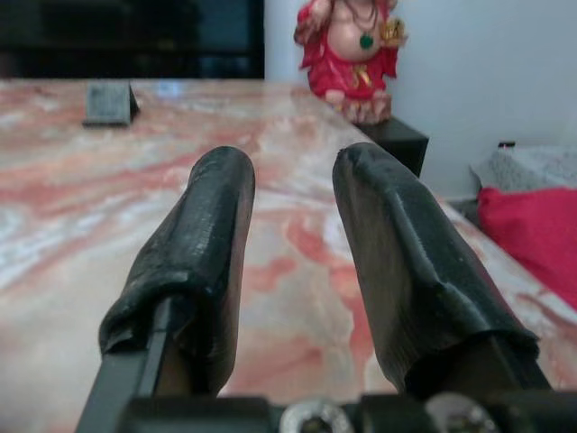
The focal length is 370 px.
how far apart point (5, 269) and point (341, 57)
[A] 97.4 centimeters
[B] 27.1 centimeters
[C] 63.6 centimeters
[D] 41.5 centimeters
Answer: A
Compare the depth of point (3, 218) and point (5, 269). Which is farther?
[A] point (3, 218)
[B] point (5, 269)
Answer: A
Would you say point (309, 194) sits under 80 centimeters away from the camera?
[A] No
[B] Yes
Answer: B
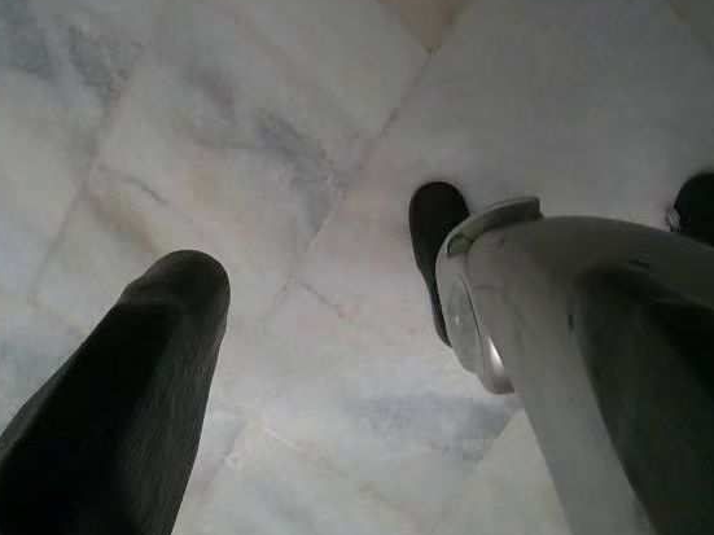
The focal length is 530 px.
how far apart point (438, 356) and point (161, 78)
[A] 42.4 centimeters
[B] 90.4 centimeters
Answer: A
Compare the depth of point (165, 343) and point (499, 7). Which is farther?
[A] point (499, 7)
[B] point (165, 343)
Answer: A
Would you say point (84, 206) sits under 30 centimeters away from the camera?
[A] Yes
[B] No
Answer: B
